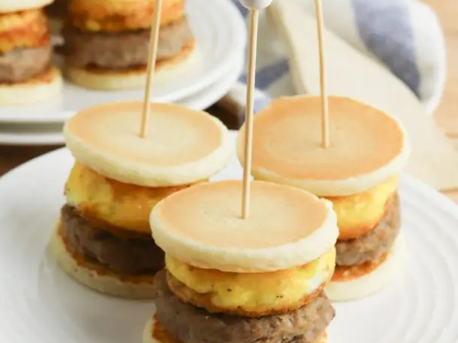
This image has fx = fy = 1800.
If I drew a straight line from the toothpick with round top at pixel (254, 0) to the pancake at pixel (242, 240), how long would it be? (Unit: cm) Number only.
7.4

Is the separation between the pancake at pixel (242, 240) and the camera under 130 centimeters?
yes

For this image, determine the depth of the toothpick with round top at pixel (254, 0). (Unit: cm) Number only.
55.6

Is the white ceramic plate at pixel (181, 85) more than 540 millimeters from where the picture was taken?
yes

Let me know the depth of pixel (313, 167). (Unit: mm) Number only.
609

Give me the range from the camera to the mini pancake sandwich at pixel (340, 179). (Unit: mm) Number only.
600

